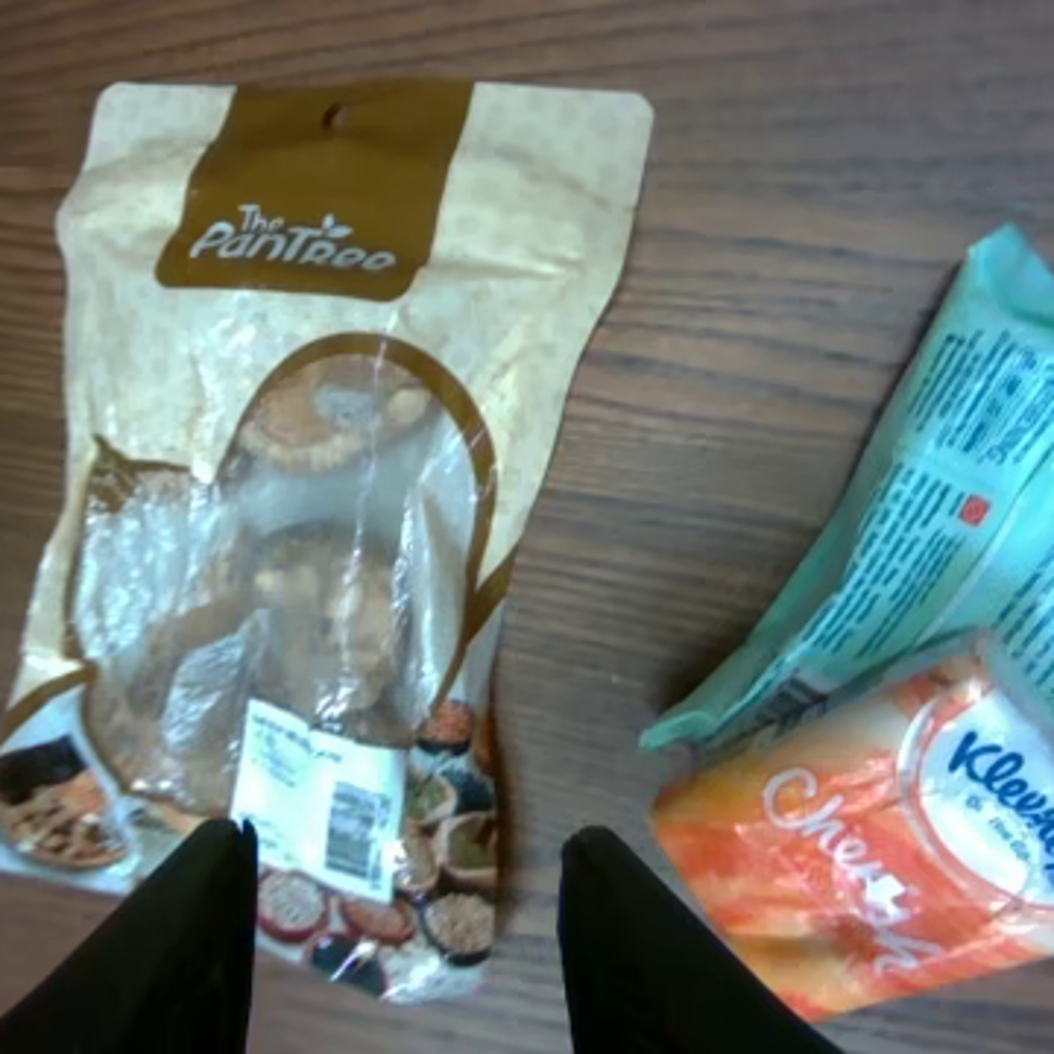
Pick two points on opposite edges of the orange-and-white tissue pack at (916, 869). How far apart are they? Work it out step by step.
Real span: about 5.3 cm
Edges: (835, 698), (968, 978)
Span in the image = sqrt((968 - 835)^2 + (978 - 698)^2) = 310 px
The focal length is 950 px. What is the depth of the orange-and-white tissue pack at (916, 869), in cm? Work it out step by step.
Depth = focal length * real span / span in the image = 950 * 5.3 / 310 = 16.2 cm
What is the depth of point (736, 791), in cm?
18.6
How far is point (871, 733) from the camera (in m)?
0.170
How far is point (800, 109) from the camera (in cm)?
20.9
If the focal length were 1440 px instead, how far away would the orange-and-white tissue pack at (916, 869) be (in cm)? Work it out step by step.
Depth = focal length * real span / span in the image = 1440 * 5.3 / 310 = 24.6 cm
